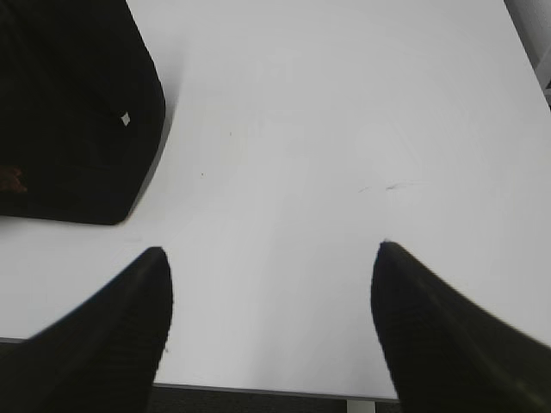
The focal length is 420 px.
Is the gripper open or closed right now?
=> Open
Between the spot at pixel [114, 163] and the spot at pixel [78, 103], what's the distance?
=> About 57 millimetres, straight-line.
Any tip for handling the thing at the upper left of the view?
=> Approach it slowly and grip gently, since only part of it is in view and its material isn't clear.
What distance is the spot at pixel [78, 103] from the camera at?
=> Maybe 319 millimetres.
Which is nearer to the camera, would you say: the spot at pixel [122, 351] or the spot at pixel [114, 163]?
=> That's the spot at pixel [122, 351].
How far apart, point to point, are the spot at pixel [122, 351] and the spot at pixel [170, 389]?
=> That's roughly 253 millimetres.
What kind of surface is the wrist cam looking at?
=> A plain white, slightly scuffed flat surface
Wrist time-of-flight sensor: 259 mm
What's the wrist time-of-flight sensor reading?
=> 259 mm
